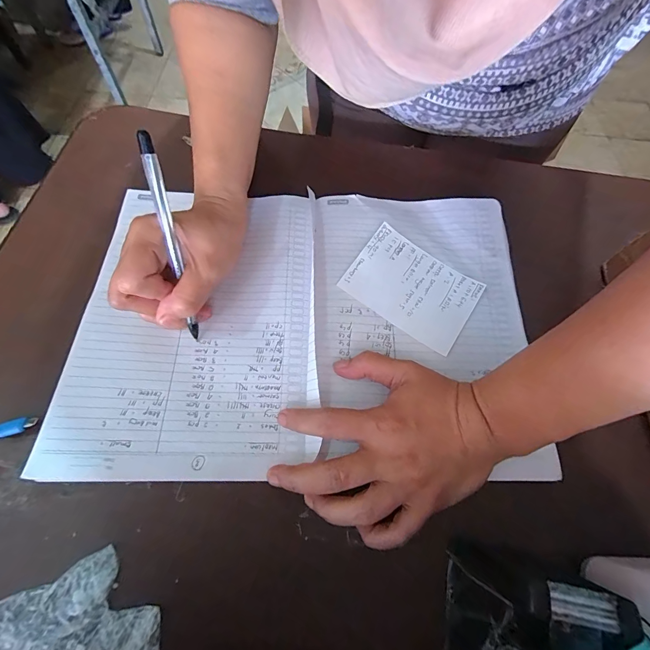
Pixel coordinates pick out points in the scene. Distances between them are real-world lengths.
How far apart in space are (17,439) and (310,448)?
19.3 cm

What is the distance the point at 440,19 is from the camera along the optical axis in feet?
0.466

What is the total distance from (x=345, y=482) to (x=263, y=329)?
0.425 feet

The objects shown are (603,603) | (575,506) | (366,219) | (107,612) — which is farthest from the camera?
(366,219)

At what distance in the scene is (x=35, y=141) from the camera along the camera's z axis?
128.7cm

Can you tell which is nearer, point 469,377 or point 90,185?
point 469,377

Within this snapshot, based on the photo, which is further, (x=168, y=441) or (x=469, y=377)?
(x=469, y=377)

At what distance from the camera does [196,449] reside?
229 millimetres

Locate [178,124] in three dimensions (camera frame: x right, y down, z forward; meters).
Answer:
(-0.152, -0.208, 0.353)

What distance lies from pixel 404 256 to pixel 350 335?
90 mm

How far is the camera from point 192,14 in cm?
26.6

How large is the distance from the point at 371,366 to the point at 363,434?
0.164 ft

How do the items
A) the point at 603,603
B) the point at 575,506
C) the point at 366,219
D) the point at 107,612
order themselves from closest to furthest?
the point at 603,603 < the point at 107,612 < the point at 575,506 < the point at 366,219

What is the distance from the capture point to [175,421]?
9.27 inches

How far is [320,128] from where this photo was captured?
0.455m

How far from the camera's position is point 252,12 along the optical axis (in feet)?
0.929

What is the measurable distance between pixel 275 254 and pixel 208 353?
0.335 feet

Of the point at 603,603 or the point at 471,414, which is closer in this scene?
the point at 603,603

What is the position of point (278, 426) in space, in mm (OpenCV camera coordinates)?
(-33, 72, 243)

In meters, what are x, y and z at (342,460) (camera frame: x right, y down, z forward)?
(0.011, 0.082, 0.206)

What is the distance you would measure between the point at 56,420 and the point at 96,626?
0.120 meters

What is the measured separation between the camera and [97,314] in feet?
0.858

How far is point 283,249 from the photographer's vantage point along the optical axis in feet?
0.981
